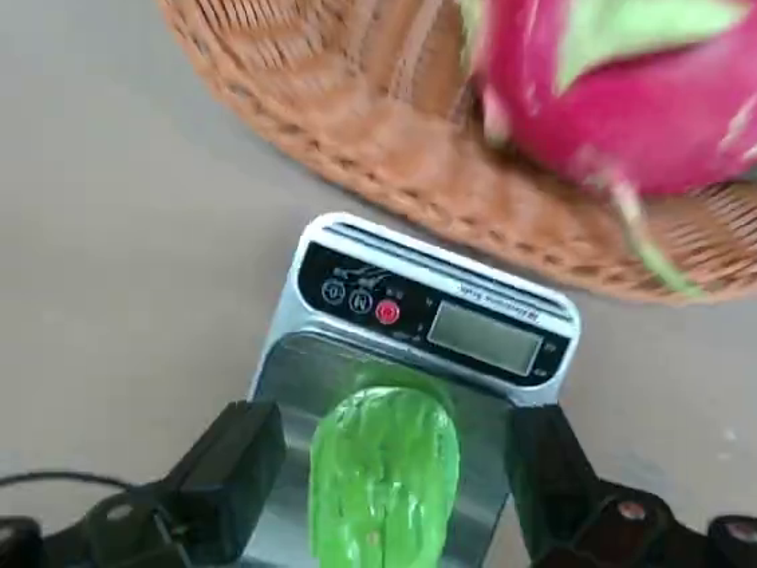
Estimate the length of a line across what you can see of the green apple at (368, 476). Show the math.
True span ~ 6.2 cm
Endpoints: (310, 476), (458, 476)
Span in the image = 458 - 310 = 148 px
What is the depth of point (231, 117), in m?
0.27
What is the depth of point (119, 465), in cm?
29.2
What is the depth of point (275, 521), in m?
0.27
